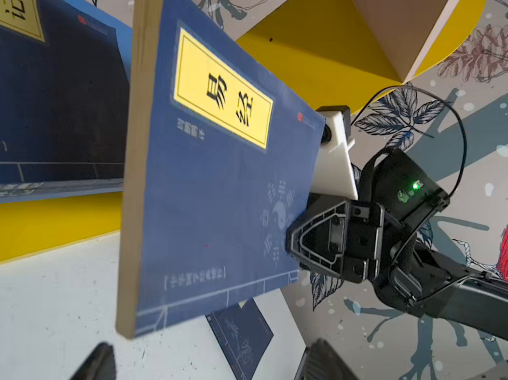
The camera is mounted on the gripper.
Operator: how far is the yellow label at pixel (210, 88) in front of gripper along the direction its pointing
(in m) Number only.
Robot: 0.089
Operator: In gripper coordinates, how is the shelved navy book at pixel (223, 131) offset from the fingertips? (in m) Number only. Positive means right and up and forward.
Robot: [0.008, 0.031, 0.091]
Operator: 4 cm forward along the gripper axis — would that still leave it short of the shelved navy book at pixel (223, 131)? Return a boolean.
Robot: True
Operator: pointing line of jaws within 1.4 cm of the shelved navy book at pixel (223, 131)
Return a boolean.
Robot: False
